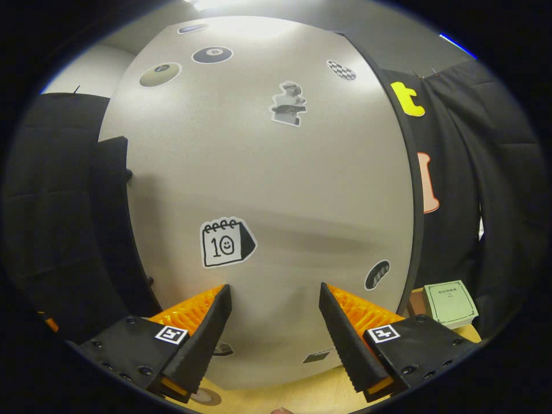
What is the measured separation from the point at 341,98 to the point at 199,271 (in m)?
0.253

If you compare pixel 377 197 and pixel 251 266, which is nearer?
pixel 251 266

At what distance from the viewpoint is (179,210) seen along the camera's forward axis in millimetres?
127

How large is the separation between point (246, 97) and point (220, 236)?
144mm

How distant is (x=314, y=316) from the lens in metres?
0.166

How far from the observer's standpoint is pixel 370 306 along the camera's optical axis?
0.309 ft

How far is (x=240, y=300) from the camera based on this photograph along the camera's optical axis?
14.2 centimetres

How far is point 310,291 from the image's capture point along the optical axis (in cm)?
16.2

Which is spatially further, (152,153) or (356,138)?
(356,138)

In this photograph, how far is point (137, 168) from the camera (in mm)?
116

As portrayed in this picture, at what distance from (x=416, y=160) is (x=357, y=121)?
11.5cm

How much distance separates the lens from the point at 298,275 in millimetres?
157

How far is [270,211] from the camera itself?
5.84 inches

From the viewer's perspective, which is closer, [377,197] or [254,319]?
[254,319]

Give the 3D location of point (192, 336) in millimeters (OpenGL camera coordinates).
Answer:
(-41, -73, -62)

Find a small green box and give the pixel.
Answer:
[450, 303]

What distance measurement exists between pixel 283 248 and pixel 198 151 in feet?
0.379

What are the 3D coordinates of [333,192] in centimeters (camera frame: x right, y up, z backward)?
(5.4, 1.6, -16.6)
